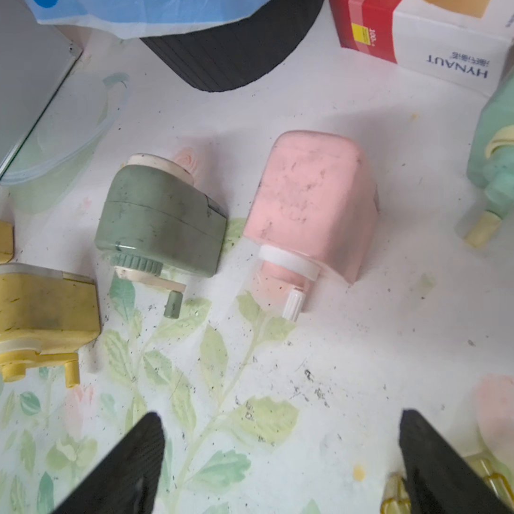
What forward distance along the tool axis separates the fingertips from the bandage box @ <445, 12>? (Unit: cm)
16.7 cm
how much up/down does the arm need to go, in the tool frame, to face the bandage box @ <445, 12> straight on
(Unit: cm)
up by 11.9 cm
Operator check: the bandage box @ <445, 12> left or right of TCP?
right
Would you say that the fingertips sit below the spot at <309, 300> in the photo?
yes
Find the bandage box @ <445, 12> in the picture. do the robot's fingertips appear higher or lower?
lower
